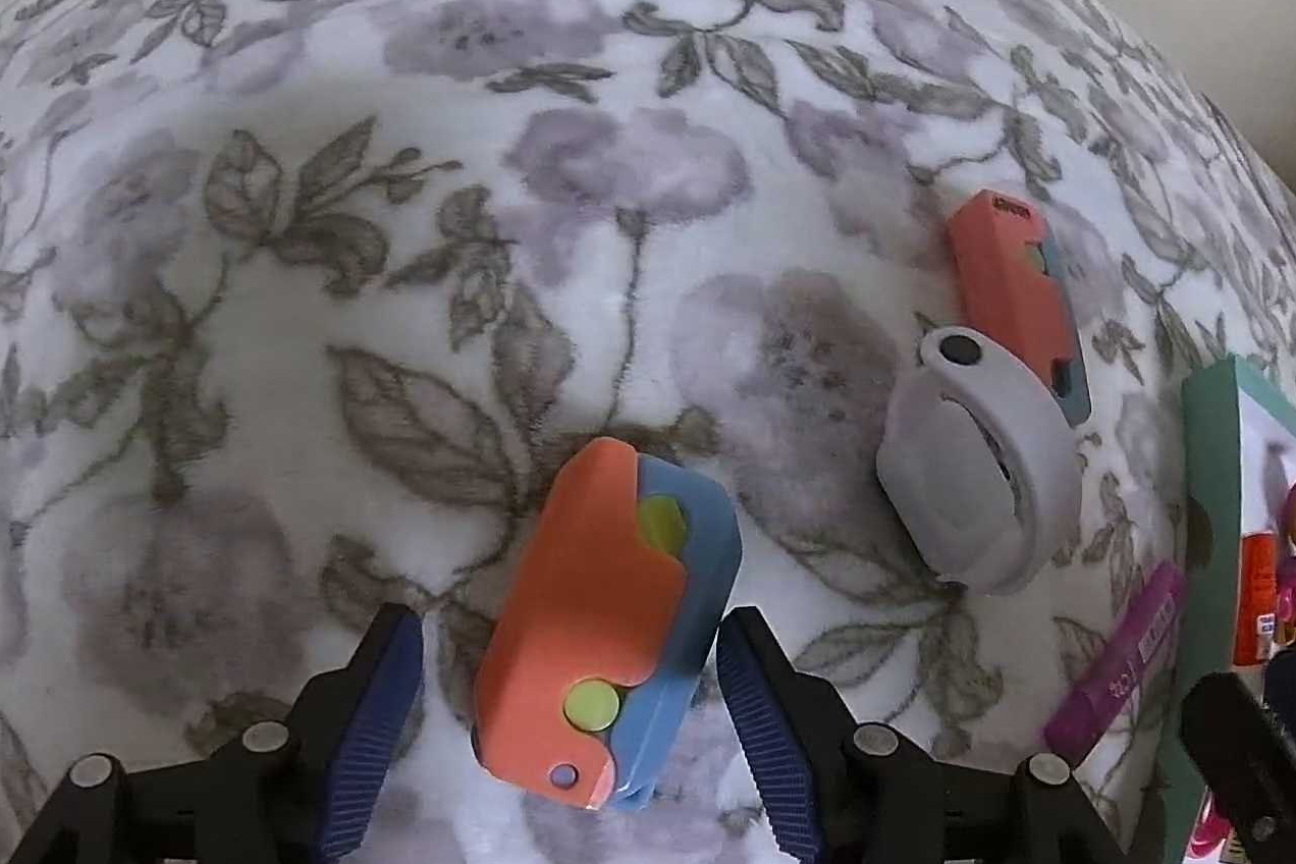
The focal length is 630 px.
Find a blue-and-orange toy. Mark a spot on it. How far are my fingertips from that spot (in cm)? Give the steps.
Where the fingertips would meet: at (562, 613), depth ≈ 13.1 cm
Blue-and-orange toy: at (616, 599), depth ≈ 11.2 cm
Ahead = object depth - fingertip depth = 11.2 - 13.1 = -1.9 cm
Right of the fingertips ≈ 1.0 cm
Down from the fingertips ≈ -0.8 cm
Distance = √(ahead² + right² + down²) = √((-1.9)² + 1.0² + (-0.8)²) = 2.3 cm
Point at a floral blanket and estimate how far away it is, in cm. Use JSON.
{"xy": [345, 163], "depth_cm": 15.5}
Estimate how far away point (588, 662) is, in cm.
10.9
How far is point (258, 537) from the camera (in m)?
0.133
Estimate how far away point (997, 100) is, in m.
0.175
